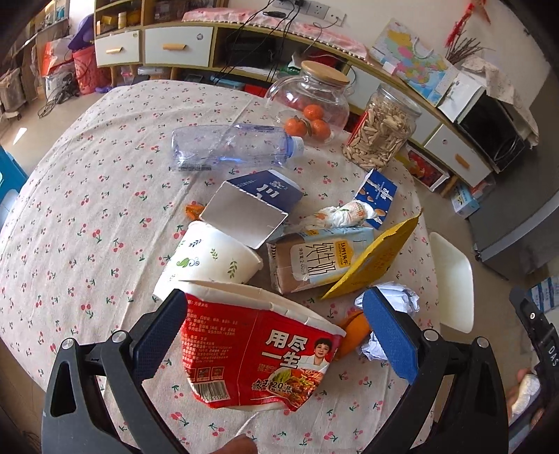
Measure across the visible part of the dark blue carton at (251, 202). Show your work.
True size ≈ 5.6 cm
Opposite edges: (222, 183), (282, 223)
Apparent size = √((282 − 222)² + (223 − 183)²) = 72 px
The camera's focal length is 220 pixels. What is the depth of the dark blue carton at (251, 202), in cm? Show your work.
Depth = focal length × true size / apparent size = 220 × 5.6 / 72 = 17.1 cm
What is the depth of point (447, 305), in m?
0.449
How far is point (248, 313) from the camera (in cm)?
14.3
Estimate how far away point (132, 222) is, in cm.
21.1
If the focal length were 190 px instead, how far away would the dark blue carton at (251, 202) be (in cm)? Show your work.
Depth = focal length × true size / apparent size = 190 × 5.6 / 72 = 14.8 cm
